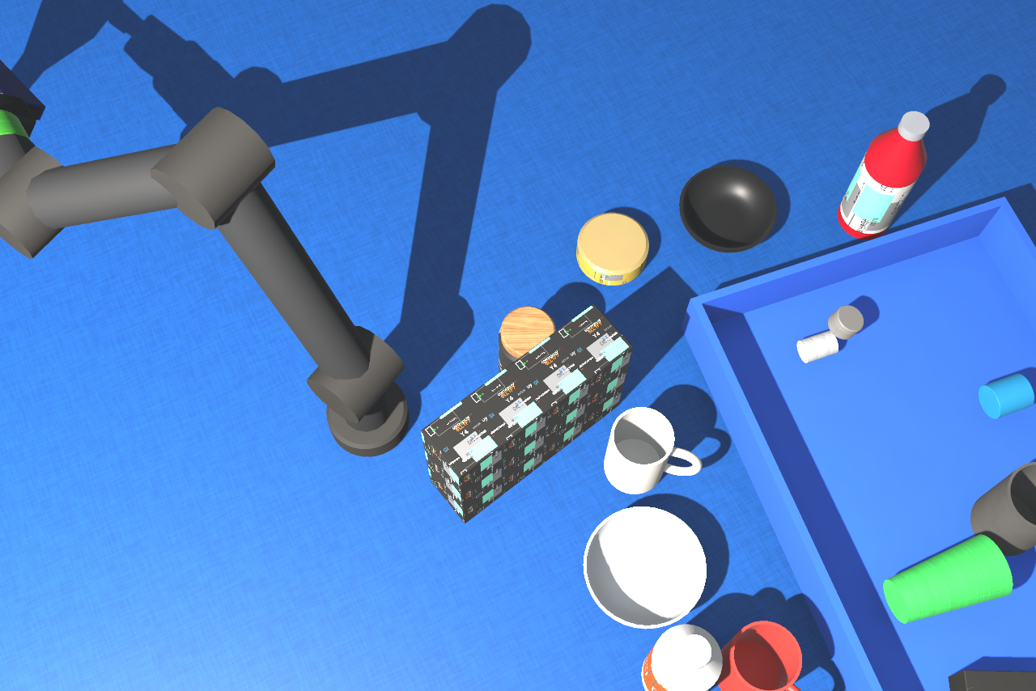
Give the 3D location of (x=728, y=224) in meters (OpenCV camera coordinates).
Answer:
(0.258, -0.148, 1.431)

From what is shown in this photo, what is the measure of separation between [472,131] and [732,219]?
0.347 metres

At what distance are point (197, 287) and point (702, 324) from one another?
0.595 meters

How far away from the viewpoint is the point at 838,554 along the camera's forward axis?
126.7cm

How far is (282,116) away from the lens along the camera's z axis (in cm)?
149.3

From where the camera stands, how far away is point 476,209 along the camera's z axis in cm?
144.1

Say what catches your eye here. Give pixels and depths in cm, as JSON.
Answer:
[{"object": "mug", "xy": [643, 446], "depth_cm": 131.4}, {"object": "cup", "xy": [950, 581], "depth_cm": 119.4}]

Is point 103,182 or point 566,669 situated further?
point 566,669

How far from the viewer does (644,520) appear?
125.3 cm

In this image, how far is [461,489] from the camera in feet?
3.814

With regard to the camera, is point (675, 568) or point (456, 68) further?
point (456, 68)

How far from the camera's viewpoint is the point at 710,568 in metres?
1.263

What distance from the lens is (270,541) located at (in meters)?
1.270

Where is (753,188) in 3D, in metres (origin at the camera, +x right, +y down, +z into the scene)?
(0.288, -0.193, 1.433)

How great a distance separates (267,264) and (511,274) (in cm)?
43.6

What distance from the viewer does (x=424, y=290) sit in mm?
1395

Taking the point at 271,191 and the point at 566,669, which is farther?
the point at 271,191

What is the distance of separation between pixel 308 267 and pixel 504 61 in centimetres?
58.4
